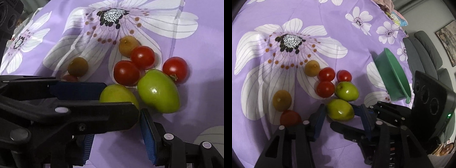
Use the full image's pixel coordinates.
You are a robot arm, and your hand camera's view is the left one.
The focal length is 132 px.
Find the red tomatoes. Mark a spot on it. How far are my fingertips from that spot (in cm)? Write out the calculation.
Where the fingertips would meet: at (119, 114), depth: about 12.9 cm
Red tomatoes: at (142, 57), depth: about 13.9 cm
Forward = object depth - fingertip depth = 13.9 - 12.9 = 1.0 cm
Right of the fingertips: about 2.5 cm
Down from the fingertips: about -5.9 cm
Distance = sqrt(forward^2 + right^2 + down^2) = sqrt(1.0^2 + 2.5^2 + (-5.9)^2) = 6.5 cm
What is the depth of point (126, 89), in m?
0.119
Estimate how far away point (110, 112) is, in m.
0.073
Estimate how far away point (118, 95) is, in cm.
11.1
